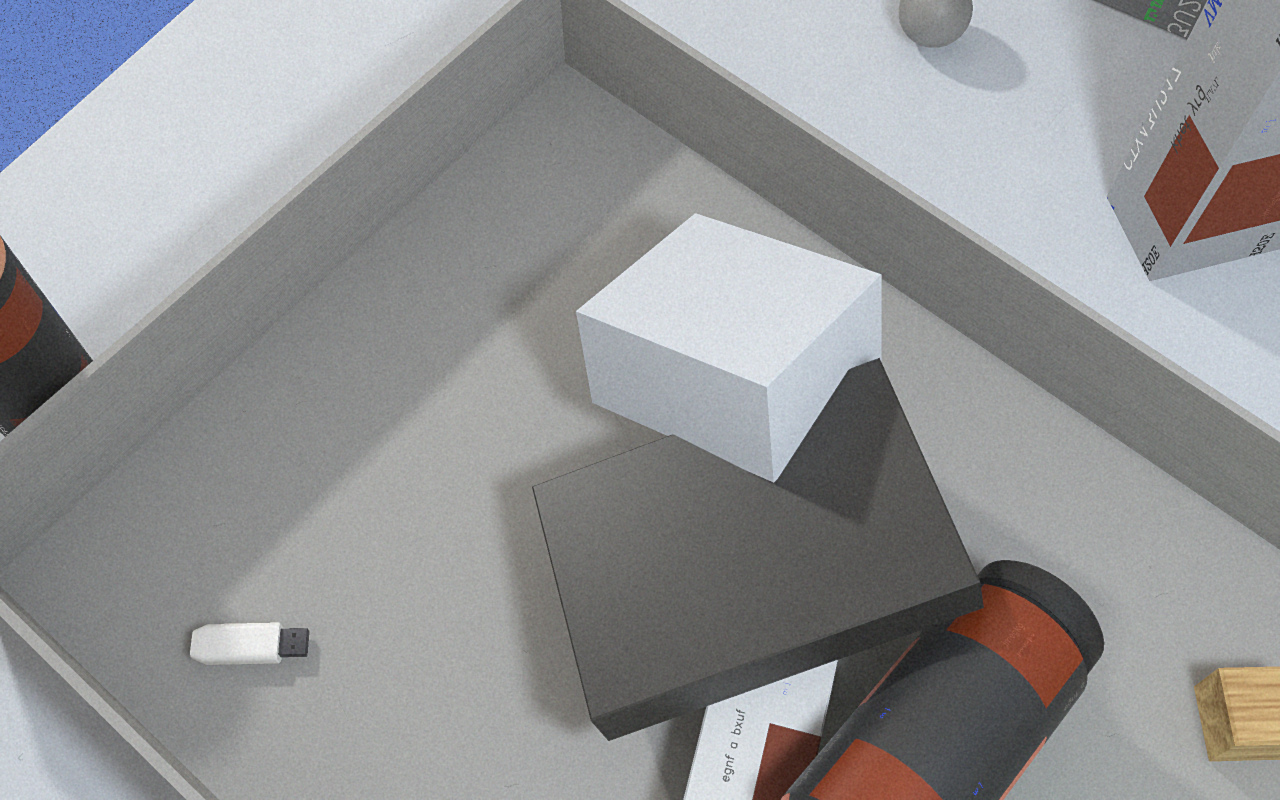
Query: Is the jar seen at <966, 698> more distant from the camera than 23 centimetres?
A. Yes B. No
Result: A.
Query: Which object lies further away from the lens, the plug seen at <247, 643> or the point at <612, 271>?
A. the point at <612, 271> B. the plug seen at <247, 643>
Result: A.
Query: Depth reading at the box seen at <750, 560>?
A. 57 centimetres B. 420 centimetres C. 110 centimetres D. 215 centimetres
Result: A.
